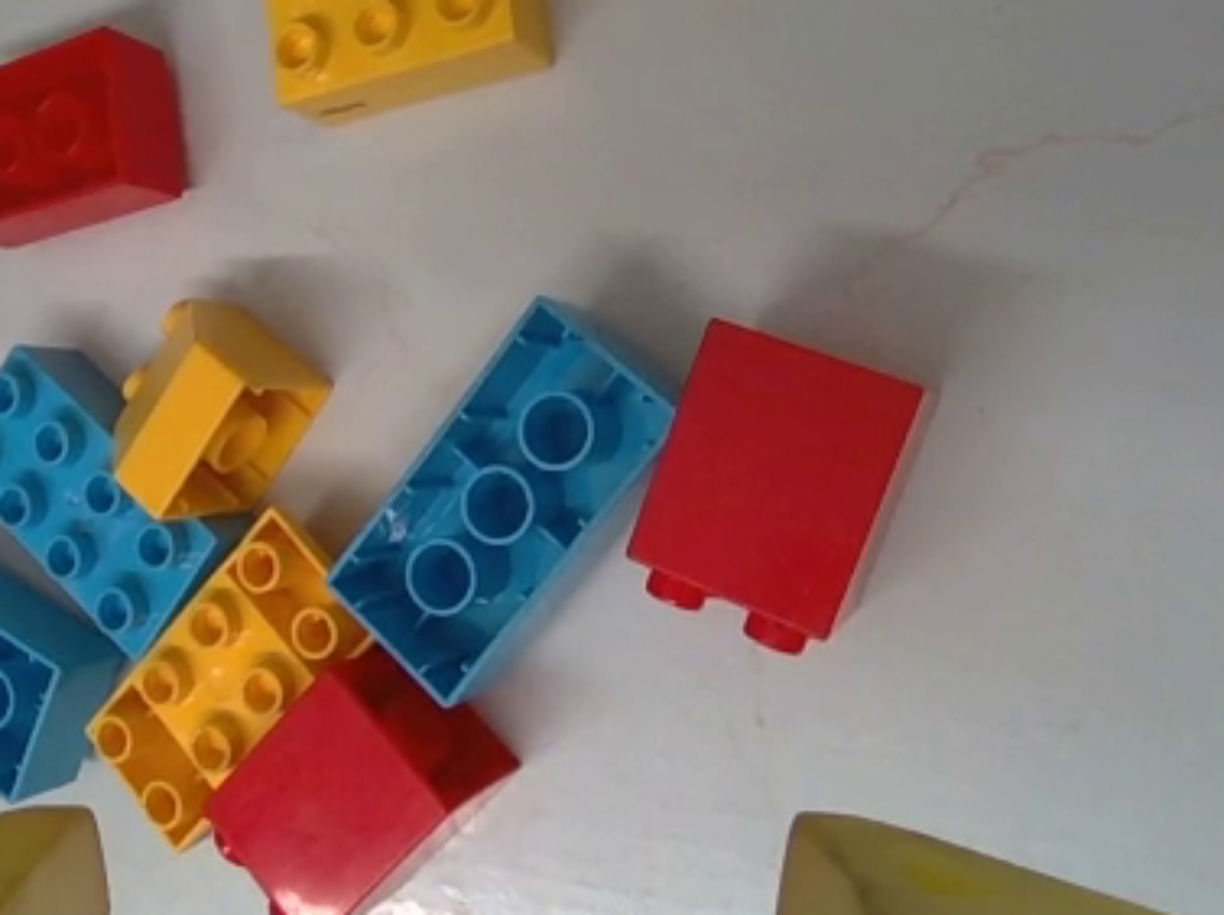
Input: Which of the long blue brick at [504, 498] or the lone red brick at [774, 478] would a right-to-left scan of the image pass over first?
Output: the lone red brick
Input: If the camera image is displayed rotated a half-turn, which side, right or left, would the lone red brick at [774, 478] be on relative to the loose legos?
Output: left
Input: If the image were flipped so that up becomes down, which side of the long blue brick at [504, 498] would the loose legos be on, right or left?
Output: left
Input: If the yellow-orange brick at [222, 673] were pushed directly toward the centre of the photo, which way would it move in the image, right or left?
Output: right
